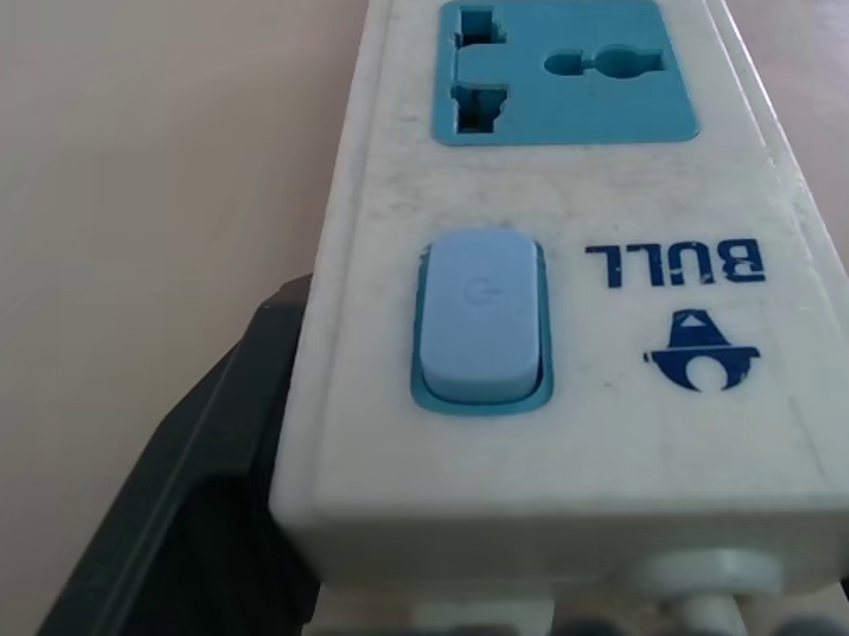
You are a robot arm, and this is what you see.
> Tell me the width of the light blue switch at <480, 290> in the real world.
around 1.1 cm
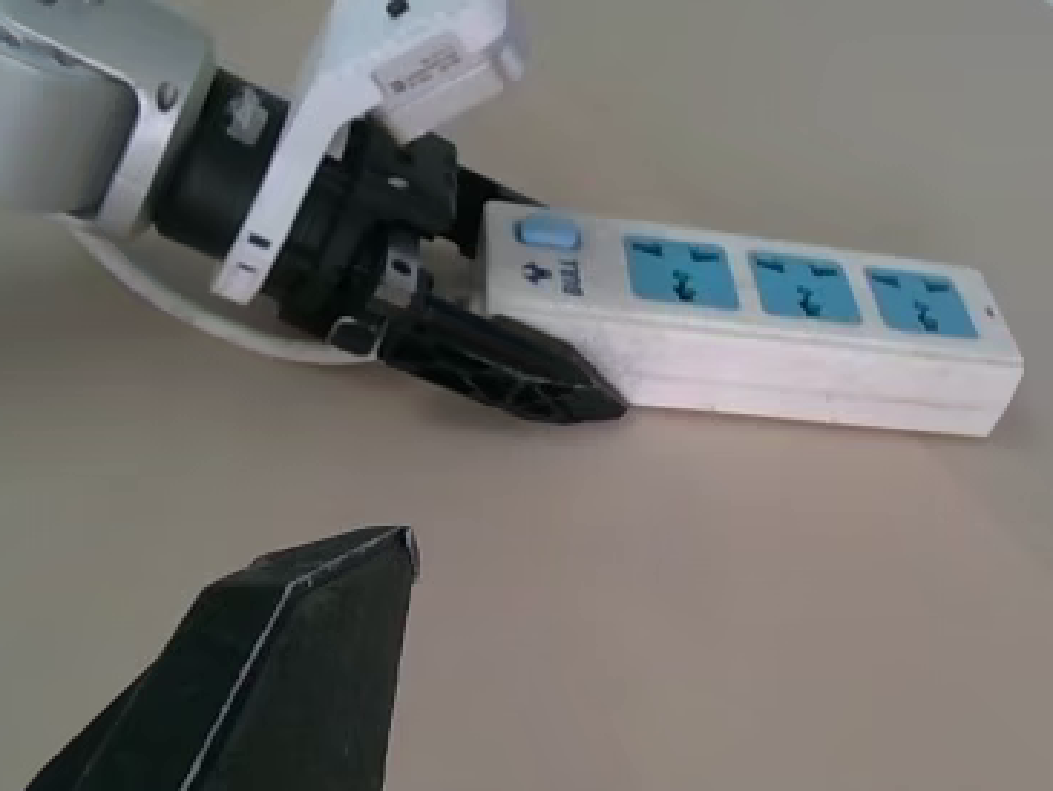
> Tell me the width of the white power strip at <691, 317> in the real world.
around 5.7 cm
